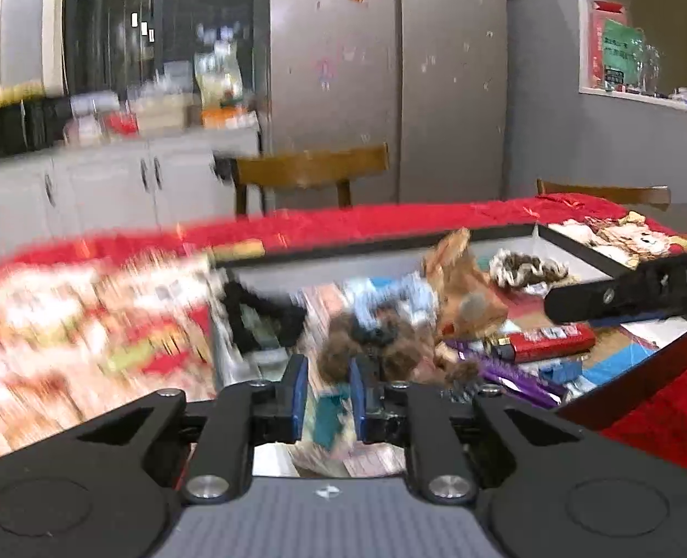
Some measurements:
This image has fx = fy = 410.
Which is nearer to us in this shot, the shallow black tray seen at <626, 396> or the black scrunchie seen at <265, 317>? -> the shallow black tray
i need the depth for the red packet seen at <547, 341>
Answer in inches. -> 9.5 inches
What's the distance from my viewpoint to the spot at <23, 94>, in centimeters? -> 122.2 centimeters
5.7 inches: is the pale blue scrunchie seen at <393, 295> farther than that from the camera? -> yes
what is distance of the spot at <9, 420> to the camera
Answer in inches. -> 6.9 inches
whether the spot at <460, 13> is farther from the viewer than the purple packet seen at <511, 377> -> yes
